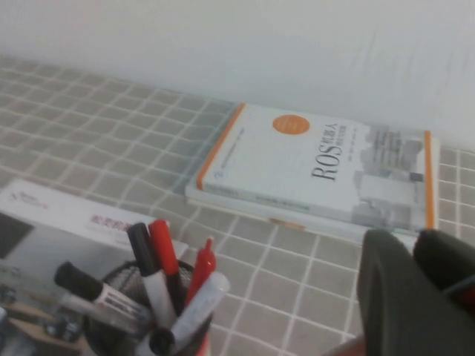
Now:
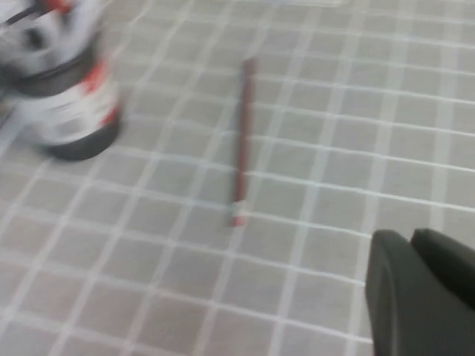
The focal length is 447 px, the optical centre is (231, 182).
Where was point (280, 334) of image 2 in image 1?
out of view
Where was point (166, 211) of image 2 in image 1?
out of view
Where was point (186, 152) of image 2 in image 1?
out of view
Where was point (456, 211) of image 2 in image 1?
out of view
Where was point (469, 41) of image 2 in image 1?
out of view
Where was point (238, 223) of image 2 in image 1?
out of view
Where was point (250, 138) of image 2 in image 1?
out of view
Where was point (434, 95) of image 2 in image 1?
out of view
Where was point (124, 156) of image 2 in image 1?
out of view
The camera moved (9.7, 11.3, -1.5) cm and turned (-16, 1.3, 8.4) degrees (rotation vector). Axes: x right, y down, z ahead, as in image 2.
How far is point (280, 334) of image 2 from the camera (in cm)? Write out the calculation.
Match in image 1: out of view, so can't triangulate
Depth by eye ~ 29.9 cm
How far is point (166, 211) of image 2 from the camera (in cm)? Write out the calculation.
Match in image 1: out of view, so can't triangulate
Depth by eye ~ 36.5 cm
